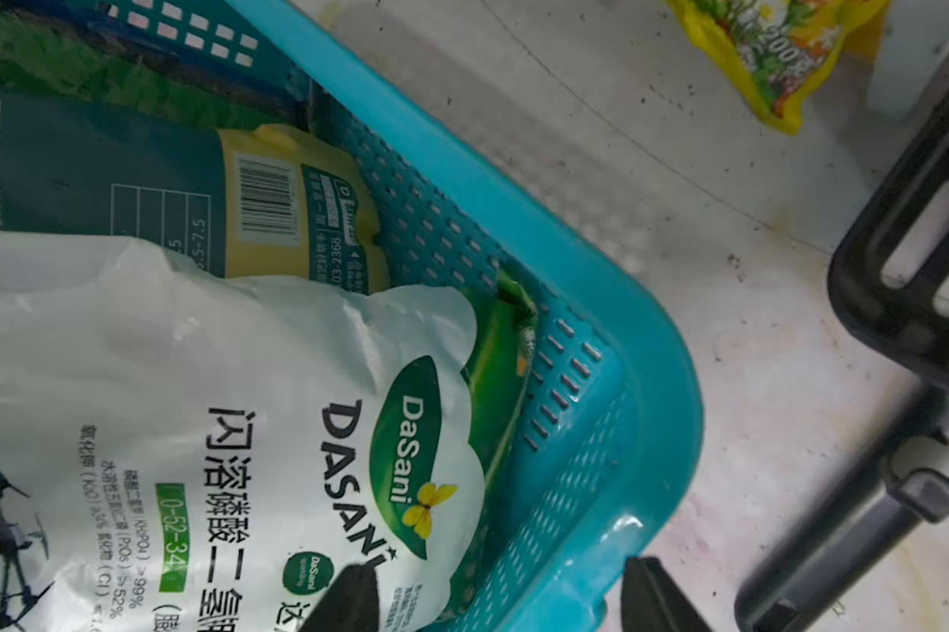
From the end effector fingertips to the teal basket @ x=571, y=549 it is 31 millimeters.
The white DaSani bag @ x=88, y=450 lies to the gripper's left.
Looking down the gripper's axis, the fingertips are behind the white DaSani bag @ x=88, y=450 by 51 millimeters.
